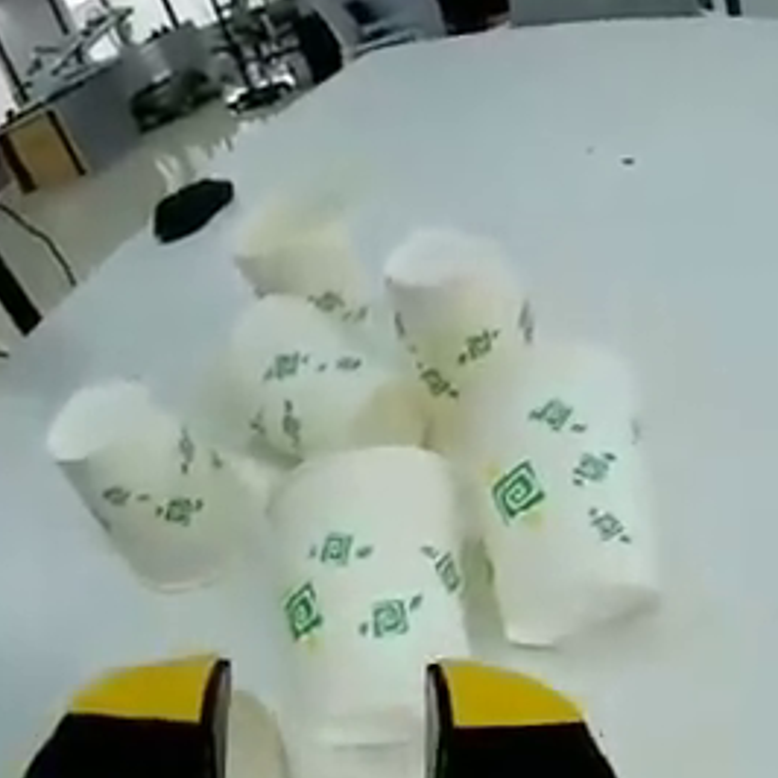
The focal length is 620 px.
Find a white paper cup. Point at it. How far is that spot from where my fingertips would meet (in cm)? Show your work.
Where the fingertips would meet: pixel (374, 621), depth ≈ 12.8 cm
White paper cup: pixel (308, 390), depth ≈ 25.8 cm
Forward = object depth - fingertip depth = 25.8 - 12.8 = 13.0 cm
Right of the fingertips ≈ -1.8 cm
Down from the fingertips ≈ -4.7 cm
Straight-line distance = √(forward² + right² + down²) = √(13.0² + (-1.8)² + (-4.7)²) = 13.9 cm
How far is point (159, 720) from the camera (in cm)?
7.9
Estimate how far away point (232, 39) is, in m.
4.458
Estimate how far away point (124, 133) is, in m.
4.686
